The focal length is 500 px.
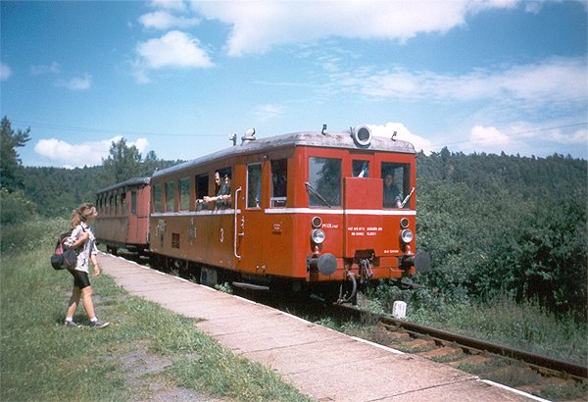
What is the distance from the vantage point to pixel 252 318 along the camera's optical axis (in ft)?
25.5

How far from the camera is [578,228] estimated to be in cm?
948

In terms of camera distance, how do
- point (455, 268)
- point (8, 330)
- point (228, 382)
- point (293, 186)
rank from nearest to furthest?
point (228, 382) → point (8, 330) → point (293, 186) → point (455, 268)

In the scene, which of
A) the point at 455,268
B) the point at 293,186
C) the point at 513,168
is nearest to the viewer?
the point at 293,186

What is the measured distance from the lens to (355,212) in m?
8.19

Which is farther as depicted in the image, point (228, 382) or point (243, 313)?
point (243, 313)

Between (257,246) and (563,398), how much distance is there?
5.19 metres

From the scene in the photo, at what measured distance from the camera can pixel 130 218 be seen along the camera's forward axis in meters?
18.9

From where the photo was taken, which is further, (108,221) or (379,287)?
(108,221)

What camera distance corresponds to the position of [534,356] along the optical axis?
19.2ft

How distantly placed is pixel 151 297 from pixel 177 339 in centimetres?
396

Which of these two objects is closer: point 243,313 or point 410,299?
point 243,313

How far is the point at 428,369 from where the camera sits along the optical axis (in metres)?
5.22

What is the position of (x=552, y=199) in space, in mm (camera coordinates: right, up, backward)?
(5312, 30, -10359)

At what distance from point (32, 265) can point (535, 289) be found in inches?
520

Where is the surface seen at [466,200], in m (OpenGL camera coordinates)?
(4.79, 0.01, -13.95)

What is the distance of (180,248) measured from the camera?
42.8 feet

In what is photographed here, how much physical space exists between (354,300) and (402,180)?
2.30m

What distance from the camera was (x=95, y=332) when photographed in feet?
21.8

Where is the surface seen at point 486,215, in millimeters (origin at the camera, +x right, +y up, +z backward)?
(5031, -371, -13156)

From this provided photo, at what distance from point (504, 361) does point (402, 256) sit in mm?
2899

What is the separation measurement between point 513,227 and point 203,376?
26.7ft

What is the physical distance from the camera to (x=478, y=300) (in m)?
10.6
